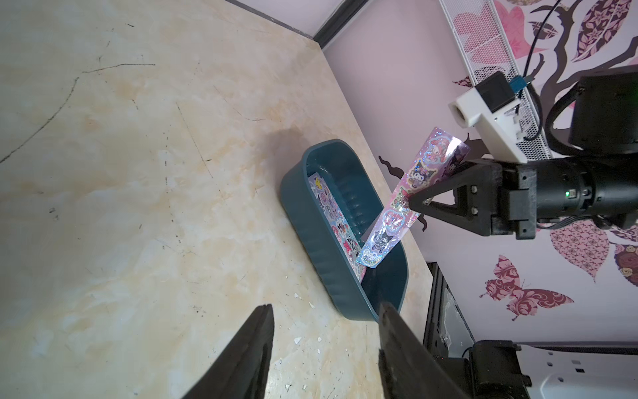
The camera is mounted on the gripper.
Q1. How far from the camera would you say point <575, 232> is? Write numbers in words.
A1. Five hundred twenty-six millimetres.

Q2. How far from the camera would you say point <451, 66> is? Write numbers in words.
A2. Five hundred fifty-seven millimetres.

Q3. How far from the camera would you say point <547, 196> is? Write numbers in words.
A3. Two hundred nine millimetres.

Q4. How far from the camera would you say point <216, 369> is? Write numbers in words.
A4. Sixty-one millimetres.

